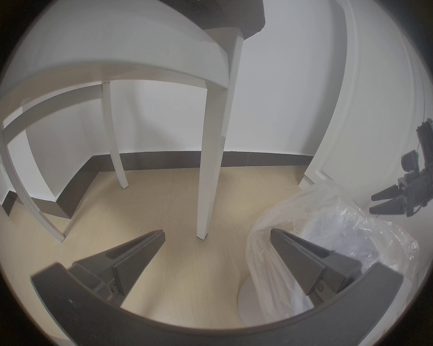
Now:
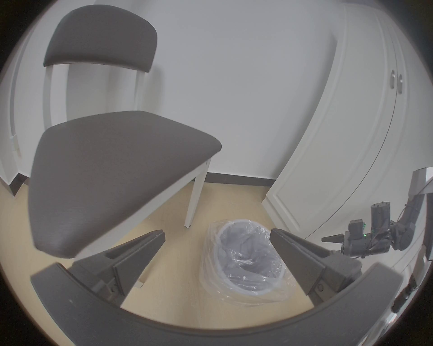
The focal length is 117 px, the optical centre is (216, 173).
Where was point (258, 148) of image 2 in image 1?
[286, 111]
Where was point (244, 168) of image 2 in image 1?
[270, 141]
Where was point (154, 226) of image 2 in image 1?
hidden
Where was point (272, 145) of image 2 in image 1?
[302, 107]
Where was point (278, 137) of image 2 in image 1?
[307, 97]
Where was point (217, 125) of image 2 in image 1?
hidden
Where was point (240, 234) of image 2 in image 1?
hidden
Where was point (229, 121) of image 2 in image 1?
[243, 73]
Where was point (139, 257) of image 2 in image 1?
on the gripper
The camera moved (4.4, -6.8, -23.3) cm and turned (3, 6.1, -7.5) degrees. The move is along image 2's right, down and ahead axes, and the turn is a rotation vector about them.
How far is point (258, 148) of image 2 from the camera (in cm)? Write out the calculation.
Match in image 1: (286, 111)
Lens distortion: too large to triangulate
Depth by eye ~ 80.0 cm
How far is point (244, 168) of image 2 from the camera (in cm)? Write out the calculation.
Match in image 1: (270, 141)
Lens distortion: too large to triangulate
Depth by eye ~ 87.6 cm
